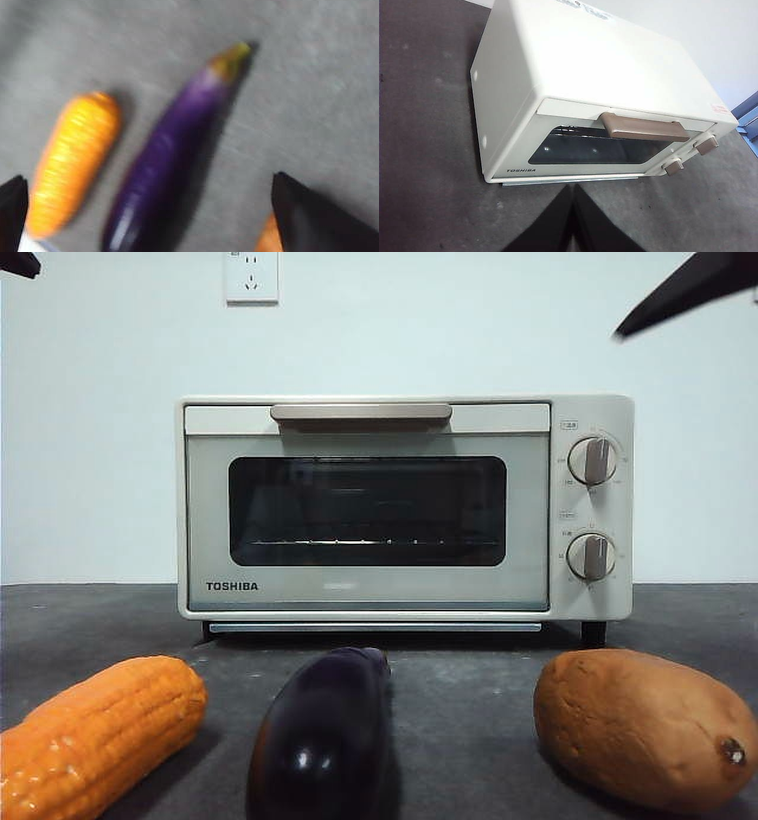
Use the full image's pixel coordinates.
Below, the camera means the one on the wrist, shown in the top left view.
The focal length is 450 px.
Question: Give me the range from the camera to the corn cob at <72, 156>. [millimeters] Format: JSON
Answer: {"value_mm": 376}

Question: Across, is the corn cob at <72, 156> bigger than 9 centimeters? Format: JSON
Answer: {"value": false}

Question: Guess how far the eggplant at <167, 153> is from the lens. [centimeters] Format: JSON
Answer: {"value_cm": 32.5}

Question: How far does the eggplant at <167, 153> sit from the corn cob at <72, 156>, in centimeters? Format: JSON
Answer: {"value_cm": 9.3}

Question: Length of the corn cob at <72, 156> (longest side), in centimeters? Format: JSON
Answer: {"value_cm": 13.7}

